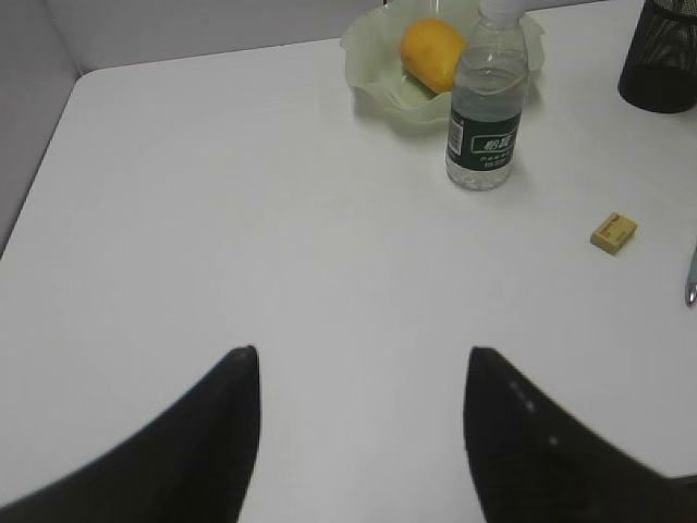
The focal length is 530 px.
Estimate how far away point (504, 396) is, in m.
0.094
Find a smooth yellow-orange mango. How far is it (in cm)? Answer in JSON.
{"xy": [431, 46], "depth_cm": 55.7}
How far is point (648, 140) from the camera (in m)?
0.512
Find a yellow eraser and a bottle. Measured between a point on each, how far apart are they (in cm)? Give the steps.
Yellow eraser: pixel (618, 228), depth ≈ 43.0 cm
Bottle: pixel (490, 87), depth ≈ 41.2 cm
Offset across the image ≈ 15.1 cm
Depth offset = 43.0 − 41.2 = 1.8 cm
Total distance = √(offset across the image² + depth offset²) = √(15.1² + 1.8²) = 15.2 cm
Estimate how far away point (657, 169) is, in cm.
48.6
